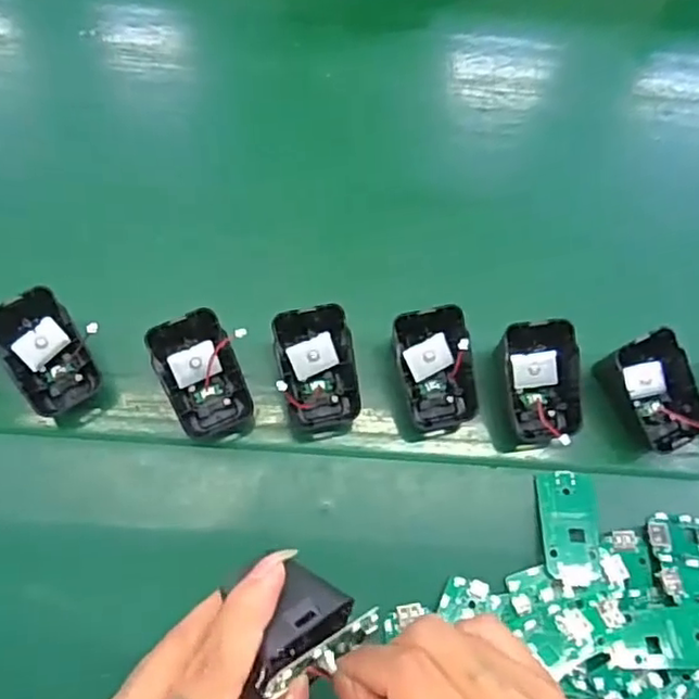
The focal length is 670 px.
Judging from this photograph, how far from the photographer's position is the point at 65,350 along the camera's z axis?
1.281 feet

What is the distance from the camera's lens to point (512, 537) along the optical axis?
0.39 metres

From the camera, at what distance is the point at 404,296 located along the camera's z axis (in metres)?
0.74

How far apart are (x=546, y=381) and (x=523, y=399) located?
18 millimetres

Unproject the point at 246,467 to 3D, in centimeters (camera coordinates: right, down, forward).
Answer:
(-6.0, 6.9, 38.5)

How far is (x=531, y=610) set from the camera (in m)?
0.37

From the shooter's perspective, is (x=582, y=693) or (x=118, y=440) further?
(x=118, y=440)

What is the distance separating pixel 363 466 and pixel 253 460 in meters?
0.06

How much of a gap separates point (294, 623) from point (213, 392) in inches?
7.31

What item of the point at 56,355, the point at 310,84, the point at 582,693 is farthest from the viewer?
the point at 310,84

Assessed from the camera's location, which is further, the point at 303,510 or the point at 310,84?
the point at 310,84

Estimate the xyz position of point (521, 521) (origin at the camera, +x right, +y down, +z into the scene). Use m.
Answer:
(0.100, 0.100, 0.391)

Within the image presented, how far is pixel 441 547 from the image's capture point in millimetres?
379

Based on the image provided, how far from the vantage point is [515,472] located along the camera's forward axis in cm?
39.9

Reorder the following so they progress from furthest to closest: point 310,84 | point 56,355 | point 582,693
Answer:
1. point 310,84
2. point 56,355
3. point 582,693

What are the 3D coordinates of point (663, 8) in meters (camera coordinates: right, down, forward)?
(0.295, -0.321, 0.659)

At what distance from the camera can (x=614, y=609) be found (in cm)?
36.5

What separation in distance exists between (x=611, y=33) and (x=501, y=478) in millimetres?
516

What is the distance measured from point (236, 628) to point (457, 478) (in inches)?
7.79

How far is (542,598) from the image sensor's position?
1.211 ft

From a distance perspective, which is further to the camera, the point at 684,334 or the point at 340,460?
the point at 684,334

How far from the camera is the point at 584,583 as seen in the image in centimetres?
37.0

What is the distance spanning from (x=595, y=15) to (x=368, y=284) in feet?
1.12
